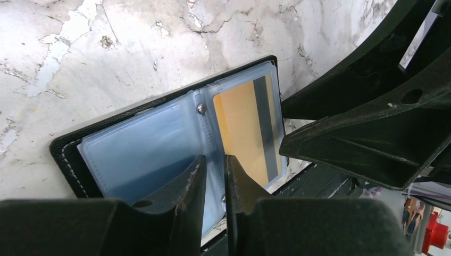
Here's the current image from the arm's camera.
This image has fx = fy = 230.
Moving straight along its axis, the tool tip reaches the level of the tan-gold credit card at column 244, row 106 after 3.4 centimeters.
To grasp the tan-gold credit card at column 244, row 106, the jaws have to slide right.
